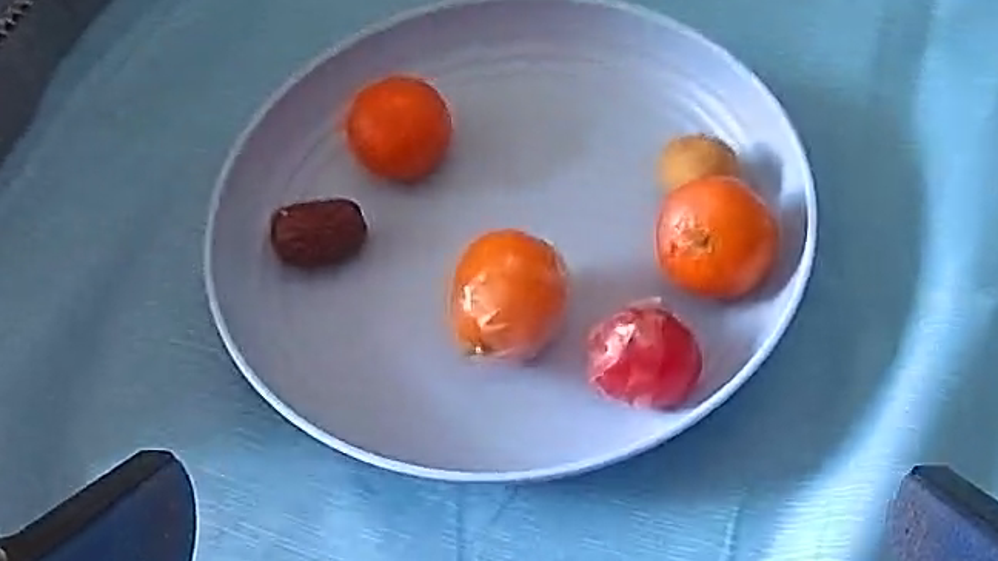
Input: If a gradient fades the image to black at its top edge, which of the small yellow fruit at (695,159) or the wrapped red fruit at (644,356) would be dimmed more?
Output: the small yellow fruit
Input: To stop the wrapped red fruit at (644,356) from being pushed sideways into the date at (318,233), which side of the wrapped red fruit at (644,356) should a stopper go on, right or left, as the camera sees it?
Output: left
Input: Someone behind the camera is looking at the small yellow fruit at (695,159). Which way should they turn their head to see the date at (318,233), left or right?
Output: left
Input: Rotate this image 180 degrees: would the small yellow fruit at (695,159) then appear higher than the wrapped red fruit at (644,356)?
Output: no
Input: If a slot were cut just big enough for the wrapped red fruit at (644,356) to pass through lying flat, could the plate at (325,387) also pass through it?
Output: no
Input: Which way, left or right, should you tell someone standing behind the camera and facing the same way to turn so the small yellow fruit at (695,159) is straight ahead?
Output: right
